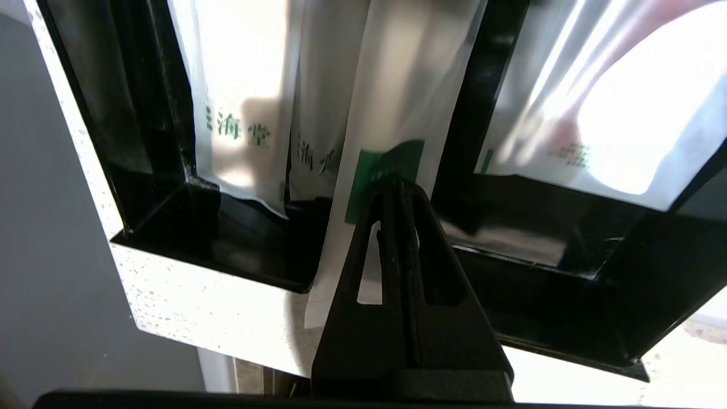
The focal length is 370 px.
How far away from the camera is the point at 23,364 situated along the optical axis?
92.2 centimetres

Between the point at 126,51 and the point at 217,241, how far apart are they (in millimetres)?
78

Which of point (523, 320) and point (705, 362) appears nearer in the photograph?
point (523, 320)

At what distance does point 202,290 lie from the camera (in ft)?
0.794

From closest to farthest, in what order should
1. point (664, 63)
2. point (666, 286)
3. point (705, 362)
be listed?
point (664, 63)
point (666, 286)
point (705, 362)

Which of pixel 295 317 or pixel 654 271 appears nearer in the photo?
pixel 654 271

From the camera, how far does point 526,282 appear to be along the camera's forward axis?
0.519 feet

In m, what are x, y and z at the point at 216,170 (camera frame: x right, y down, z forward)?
(-0.059, -0.015, 0.149)

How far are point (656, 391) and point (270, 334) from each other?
0.233m

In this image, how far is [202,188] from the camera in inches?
7.08

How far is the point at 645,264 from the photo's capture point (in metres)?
0.137

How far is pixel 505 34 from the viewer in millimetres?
108

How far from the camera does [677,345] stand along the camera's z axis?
0.621 ft

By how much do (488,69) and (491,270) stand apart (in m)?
0.086

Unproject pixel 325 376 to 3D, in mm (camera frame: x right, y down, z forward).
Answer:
(-7, 31, 69)

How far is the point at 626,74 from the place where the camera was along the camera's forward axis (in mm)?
105

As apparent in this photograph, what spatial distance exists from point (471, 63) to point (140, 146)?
12.9 cm

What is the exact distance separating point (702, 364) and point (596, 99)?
17.6cm

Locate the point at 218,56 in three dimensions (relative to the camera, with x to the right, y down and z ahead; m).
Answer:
(-0.047, -0.050, 0.121)

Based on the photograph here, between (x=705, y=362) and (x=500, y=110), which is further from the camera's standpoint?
(x=705, y=362)

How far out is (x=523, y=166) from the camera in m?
0.131

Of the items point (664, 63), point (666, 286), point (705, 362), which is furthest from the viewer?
point (705, 362)

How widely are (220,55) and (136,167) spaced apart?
2.46 inches
